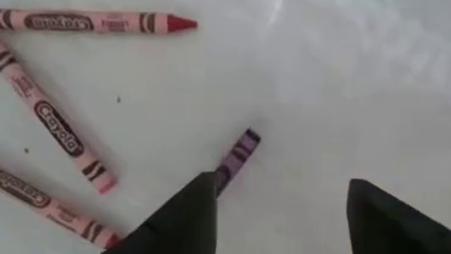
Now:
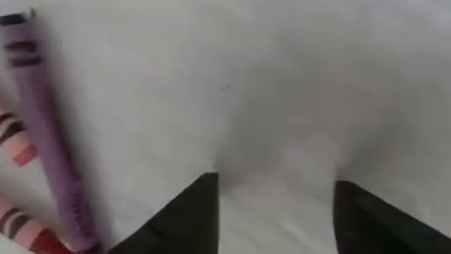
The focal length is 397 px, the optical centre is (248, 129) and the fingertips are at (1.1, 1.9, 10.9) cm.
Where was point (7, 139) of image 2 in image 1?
[97, 177]
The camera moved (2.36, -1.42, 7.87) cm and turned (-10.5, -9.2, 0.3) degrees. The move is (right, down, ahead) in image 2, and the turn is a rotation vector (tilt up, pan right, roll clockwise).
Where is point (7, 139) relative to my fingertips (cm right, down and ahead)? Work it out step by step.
Same point in image 1: (97, 177)
Lens distortion: small
With the camera's turn undone = (97, 177) rotated by (10.5, 9.2, -0.3) degrees = (167, 104)
Parallax in x = 167 - 7 = 160 px
Pixels from centre = 167 - 248 = -81 px
Depth = (focal length · move right - pixels from centre · move ahead) / parallax = (397 · 2.36 - (-81) · 7.87) / 160 = (936.92 - (-637.47)) / 160 = 1574.39 / 160 = 9.8 cm
Right of the camera = (x - centre x) · depth / focal length = (7 - 248) · 9.8 / 397 = -5.9 cm
Down from the camera = (y - centre y) · depth / focal length = (139 - 129) · 9.8 / 397 = 0.2 cm
From the fingertips = (right, down, depth) - fingertips = (-5.9, 0.2, 9.8) - (1.1, 1.9, 10.9) = (-7.0, -1.7, -1.1) cm
Between the fingers? no
